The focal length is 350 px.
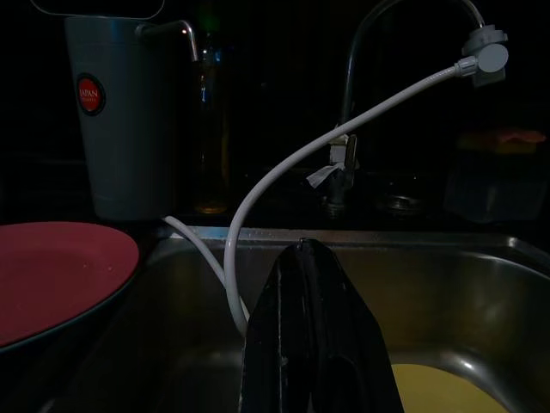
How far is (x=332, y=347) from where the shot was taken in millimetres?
64

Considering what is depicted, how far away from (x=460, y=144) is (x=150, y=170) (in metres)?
0.46

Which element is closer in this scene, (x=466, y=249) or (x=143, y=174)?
(x=143, y=174)

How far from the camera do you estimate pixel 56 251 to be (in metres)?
0.35

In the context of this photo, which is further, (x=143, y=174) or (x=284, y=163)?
(x=143, y=174)

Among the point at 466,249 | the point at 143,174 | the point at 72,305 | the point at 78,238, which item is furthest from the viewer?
the point at 466,249

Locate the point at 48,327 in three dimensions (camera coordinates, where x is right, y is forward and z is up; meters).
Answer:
(-0.137, 0.211, -0.076)

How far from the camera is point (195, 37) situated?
319 millimetres

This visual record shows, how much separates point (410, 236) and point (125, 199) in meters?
0.40

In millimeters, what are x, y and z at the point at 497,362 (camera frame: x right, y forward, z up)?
(314, 482, -224)

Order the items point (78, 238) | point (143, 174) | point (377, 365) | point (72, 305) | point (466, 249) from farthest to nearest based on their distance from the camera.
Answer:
point (466, 249), point (143, 174), point (78, 238), point (72, 305), point (377, 365)

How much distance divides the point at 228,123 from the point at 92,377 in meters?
0.33

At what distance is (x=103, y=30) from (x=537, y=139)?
570 millimetres

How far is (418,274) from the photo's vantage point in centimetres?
49.5

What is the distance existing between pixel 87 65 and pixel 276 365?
436mm

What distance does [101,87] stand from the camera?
397mm

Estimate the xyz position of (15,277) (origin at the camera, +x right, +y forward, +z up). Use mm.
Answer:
(-231, 312, -68)

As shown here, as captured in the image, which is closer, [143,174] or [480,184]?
[143,174]

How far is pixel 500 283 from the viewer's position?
1.551 ft

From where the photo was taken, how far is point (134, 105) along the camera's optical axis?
410 mm

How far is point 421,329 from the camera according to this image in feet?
1.70

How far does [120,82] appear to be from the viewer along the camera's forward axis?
0.40m

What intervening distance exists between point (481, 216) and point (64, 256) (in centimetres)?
55.0
